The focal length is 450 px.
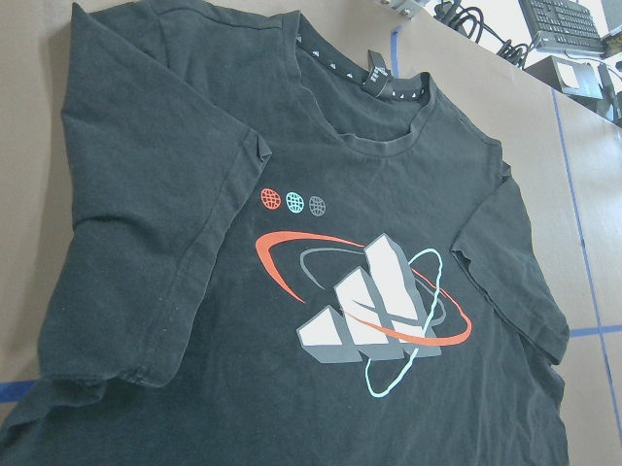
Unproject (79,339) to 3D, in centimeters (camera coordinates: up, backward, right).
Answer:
(-5.1, -22.2, -11.4)

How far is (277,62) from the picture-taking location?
0.383 metres

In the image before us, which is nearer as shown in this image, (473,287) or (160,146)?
(160,146)

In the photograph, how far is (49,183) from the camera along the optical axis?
26.3cm

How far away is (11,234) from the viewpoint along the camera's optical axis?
245 mm

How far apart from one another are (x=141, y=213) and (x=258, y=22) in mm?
210

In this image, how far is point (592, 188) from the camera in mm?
765

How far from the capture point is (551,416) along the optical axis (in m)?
0.521

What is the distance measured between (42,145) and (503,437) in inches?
18.99

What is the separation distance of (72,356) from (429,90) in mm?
445

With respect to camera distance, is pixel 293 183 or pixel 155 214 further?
pixel 293 183

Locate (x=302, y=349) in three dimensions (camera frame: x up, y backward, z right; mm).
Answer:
(-86, -340, -7)

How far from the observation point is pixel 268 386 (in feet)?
1.033

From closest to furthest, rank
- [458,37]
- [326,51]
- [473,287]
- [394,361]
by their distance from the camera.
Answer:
[394,361]
[326,51]
[473,287]
[458,37]

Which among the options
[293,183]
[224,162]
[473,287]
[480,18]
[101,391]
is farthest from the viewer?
[480,18]

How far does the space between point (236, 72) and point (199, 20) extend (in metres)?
0.044

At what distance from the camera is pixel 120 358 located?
230 mm

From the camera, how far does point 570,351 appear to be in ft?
1.947

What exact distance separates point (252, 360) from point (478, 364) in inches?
10.51

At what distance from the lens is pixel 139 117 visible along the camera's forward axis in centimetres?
29.2

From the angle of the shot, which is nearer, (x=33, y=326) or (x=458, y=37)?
(x=33, y=326)

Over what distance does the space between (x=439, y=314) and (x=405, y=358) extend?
0.067m

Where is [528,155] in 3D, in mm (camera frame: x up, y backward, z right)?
(114, -645, 309)
